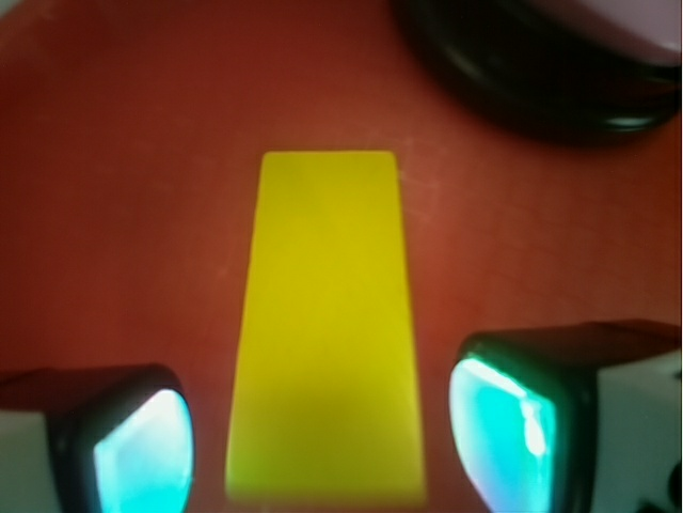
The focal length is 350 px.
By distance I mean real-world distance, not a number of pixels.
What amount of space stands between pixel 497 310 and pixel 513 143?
39mm

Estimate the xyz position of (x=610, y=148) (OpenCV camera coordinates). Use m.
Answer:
(0.069, -0.027, 0.079)

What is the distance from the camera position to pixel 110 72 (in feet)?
0.270

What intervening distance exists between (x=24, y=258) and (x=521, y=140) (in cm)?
12.2

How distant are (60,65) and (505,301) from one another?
0.123 metres

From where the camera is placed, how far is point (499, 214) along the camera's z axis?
0.258 ft

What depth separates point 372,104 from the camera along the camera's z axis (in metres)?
0.081

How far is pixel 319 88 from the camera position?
81mm

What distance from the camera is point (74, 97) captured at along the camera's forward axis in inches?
3.23

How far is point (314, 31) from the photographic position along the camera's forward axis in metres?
0.082

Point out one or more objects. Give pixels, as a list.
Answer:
- yellow block [328, 321]

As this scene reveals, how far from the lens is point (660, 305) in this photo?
0.252 feet

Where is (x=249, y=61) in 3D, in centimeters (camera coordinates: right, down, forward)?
(-1.8, -4.8, 8.2)

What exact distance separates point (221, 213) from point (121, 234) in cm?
2.4

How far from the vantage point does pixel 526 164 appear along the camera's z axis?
0.079 meters
